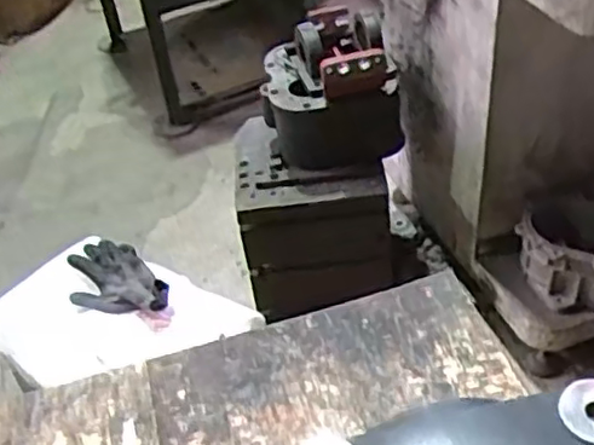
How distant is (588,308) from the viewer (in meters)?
1.342

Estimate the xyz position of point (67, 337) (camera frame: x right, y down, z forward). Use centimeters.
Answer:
(-33.9, 17.0, 113.7)

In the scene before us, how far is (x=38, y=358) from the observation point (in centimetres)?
113.5

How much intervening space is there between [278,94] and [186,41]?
1410mm

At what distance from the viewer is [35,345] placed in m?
1.141

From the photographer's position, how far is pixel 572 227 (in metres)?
1.417

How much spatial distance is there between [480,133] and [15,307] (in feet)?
2.619

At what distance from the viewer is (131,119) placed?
2.395 meters

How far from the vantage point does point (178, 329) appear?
1.110 m

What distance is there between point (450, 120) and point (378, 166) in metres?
0.156

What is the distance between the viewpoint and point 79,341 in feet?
3.708

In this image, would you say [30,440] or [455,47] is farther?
[455,47]

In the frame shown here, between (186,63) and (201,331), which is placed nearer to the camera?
(201,331)

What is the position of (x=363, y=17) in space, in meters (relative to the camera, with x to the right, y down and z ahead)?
(0.123, -0.381, 1.431)

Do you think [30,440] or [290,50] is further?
[290,50]

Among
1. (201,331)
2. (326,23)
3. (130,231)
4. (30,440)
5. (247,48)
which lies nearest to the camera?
(30,440)

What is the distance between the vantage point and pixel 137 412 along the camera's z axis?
806mm

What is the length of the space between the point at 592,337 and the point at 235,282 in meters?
0.785

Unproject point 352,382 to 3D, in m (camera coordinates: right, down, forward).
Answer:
(0.058, 0.168, 0.810)

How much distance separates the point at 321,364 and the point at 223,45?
6.493ft

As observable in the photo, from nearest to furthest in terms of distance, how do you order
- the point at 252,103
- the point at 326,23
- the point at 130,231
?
1. the point at 326,23
2. the point at 130,231
3. the point at 252,103

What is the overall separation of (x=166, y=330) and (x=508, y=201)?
26.00 inches

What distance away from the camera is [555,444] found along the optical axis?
545mm
